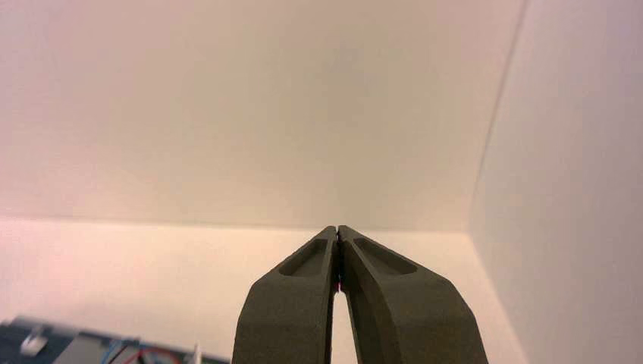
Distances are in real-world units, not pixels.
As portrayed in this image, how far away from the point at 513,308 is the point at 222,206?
54.0 cm

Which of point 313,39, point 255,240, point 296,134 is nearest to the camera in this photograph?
point 313,39

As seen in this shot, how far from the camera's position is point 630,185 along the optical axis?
1.024 ft

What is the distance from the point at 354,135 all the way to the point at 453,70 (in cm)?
18.4

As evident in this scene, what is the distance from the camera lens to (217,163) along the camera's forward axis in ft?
1.971

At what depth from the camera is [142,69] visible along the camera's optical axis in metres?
0.522

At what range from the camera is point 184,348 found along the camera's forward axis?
1.530 ft

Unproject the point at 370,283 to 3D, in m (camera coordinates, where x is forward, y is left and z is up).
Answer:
(0.085, -0.013, -0.027)

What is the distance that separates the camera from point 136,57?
0.514 m

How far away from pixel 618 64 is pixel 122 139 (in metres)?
0.716

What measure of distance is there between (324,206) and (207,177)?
233 millimetres

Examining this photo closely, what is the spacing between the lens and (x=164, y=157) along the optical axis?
1.977ft

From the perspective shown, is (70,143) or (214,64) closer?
(214,64)

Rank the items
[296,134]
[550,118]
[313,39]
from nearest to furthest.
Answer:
1. [550,118]
2. [313,39]
3. [296,134]

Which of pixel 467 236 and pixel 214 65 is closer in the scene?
pixel 214 65

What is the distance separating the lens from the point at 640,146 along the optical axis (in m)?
0.303

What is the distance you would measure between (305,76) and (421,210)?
0.334 m

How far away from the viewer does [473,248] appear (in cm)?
61.3

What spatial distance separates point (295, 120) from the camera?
0.549 metres

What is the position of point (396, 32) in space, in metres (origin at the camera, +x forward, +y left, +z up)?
(0.475, -0.114, 0.219)

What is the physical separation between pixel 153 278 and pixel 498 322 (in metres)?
0.584

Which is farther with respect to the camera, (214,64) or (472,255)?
(472,255)

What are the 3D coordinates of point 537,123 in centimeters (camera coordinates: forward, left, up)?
(43.6, -29.6, 7.7)
